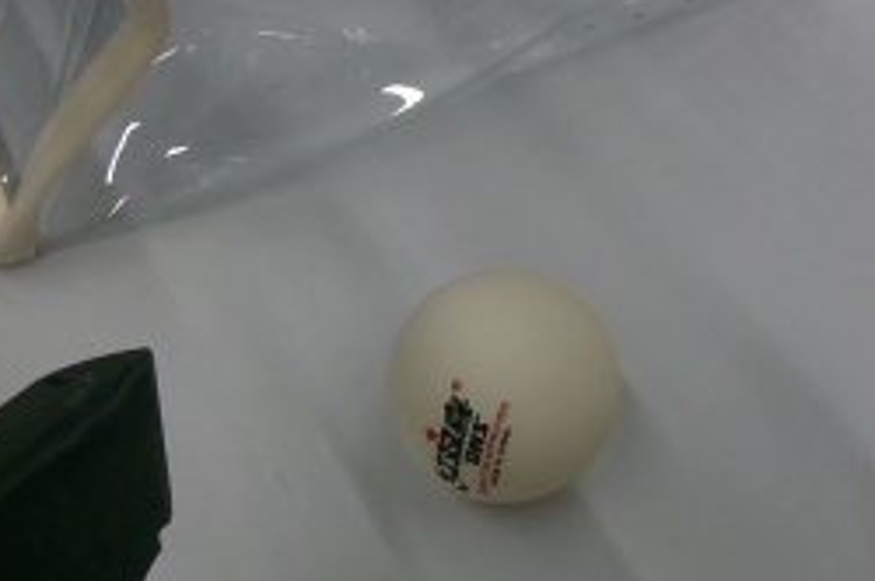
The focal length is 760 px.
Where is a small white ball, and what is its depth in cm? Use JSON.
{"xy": [505, 386], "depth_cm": 11.4}
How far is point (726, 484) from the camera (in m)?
0.145
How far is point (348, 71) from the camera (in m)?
0.194
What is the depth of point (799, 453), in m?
0.149
